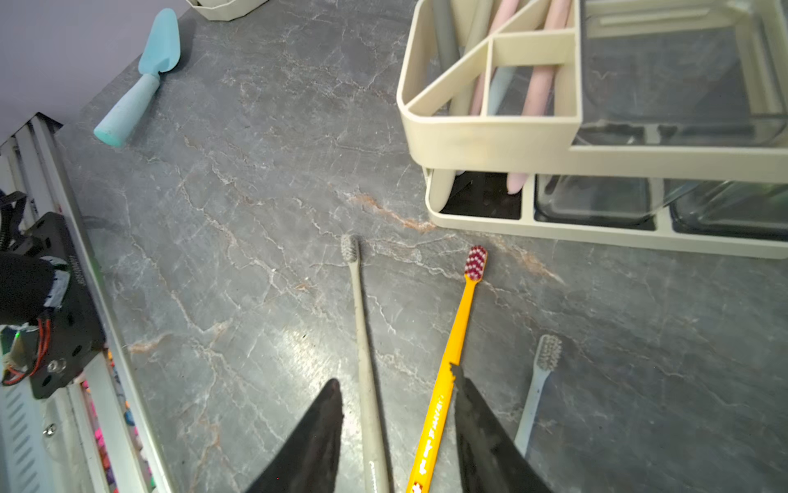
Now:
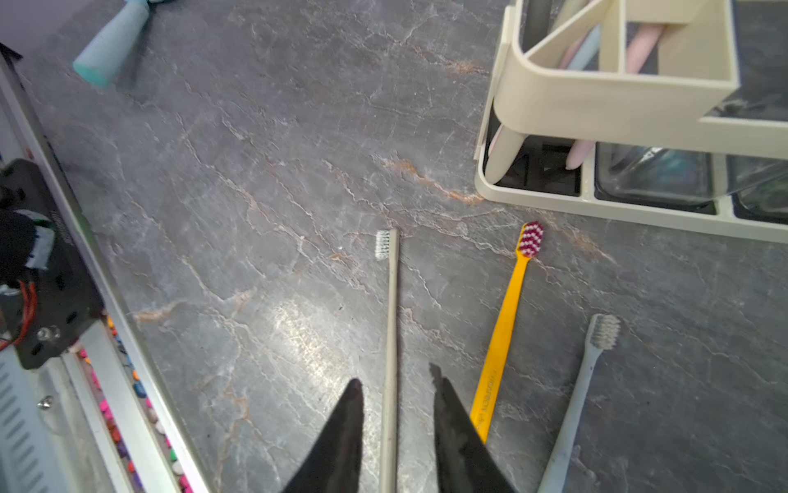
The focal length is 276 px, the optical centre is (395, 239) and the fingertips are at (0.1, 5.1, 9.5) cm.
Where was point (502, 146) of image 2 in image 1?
[439, 178]
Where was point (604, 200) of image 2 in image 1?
[543, 222]
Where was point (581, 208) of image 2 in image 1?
[524, 231]
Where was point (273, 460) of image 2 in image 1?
[238, 487]
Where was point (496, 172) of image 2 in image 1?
[438, 202]
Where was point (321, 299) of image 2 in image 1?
[288, 328]
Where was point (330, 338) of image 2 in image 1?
[294, 365]
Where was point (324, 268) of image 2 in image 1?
[291, 297]
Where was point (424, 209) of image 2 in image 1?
[382, 238]
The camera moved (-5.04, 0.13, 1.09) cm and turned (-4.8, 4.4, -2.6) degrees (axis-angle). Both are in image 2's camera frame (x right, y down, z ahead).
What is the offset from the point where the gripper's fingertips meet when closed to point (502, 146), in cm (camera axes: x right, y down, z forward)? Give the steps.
In image 1: (439, 178)
Lens distortion: small
Corrected for the turn = (439, 178) rotated by (4.8, -4.4, 2.6) degrees = (421, 156)
Shift in x = 421 - 502 = -81 px
Pixels from centre = 421 - 395 = 26 px
Depth = (focal length * move right - pixels from centre * move ahead) / shift = (276 * (-5.04) - 26 * 1.09) / (-81) = (-1391.04 - 28.34) / (-81) = -1419.38 / (-81) = 17.5 cm
Right of the camera: about 6.8 cm
Down from the camera: about -5.5 cm
From the fingertips = (right, down, depth) - fingertips = (6.8, -5.5, 17.5) - (0.1, 5.1, 9.5) = (6.7, -10.6, 8.0) cm
Would closing now pinch that exact spot? no
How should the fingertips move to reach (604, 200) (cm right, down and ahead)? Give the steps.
In image 1: (543, 222)
Lens distortion: small
Corrected for the turn = (543, 222) rotated by (4.8, -4.4, 2.6) degrees = (519, 206)
Shift in x = 519 - 604 = -85 px
Pixels from centre = 519 - 395 = 124 px
Depth = (focal length * move right - pixels from centre * move ahead) / shift = (276 * (-5.04) - 124 * 1.09) / (-85) = (-1391.04 - 135.16) / (-85) = -1526.2 / (-85) = 18.0 cm
Right of the camera: about 13.6 cm
Down from the camera: about -2.3 cm
From the fingertips = (right, down, depth) - fingertips = (13.6, -2.3, 18.0) - (0.1, 5.1, 9.5) = (13.5, -7.4, 8.5) cm
Would closing now pinch that exact spot? no
